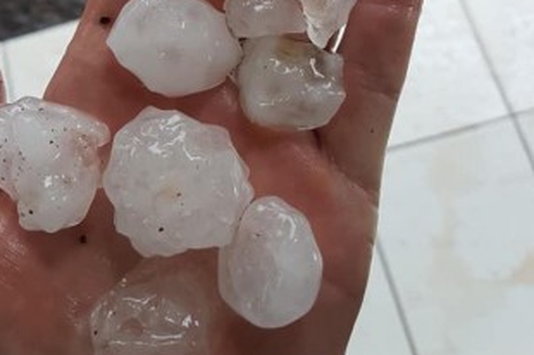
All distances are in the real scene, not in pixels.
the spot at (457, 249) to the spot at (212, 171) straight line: 6 inches
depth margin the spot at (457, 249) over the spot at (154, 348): 6 inches
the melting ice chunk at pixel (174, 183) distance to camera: 14 inches
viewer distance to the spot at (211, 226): 14 inches
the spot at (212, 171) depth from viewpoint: 14 inches
